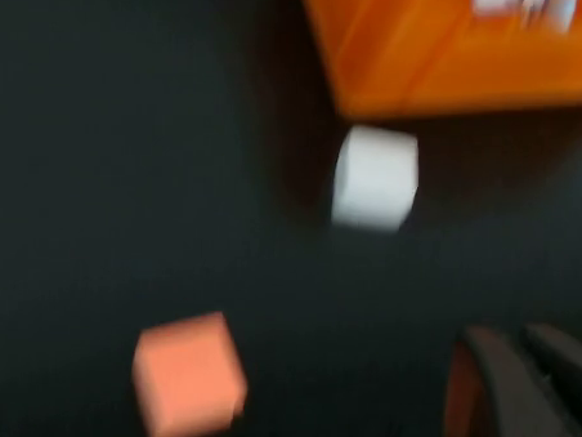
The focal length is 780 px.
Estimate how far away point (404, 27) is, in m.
0.374
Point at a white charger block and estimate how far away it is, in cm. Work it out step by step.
Location: (375, 177)
Edge pixels: (335, 172), (418, 185)
Size in the image = √((418 − 335)² + (185 − 172)²) = 84 px
Real size ≈ 4.3 cm
Distance = focal length × real size / size in the image = 780 × 4.3 / 84 = 39.9 cm
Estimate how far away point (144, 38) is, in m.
0.447
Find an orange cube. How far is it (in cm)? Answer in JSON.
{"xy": [189, 382], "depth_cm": 31.9}
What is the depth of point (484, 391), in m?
0.089
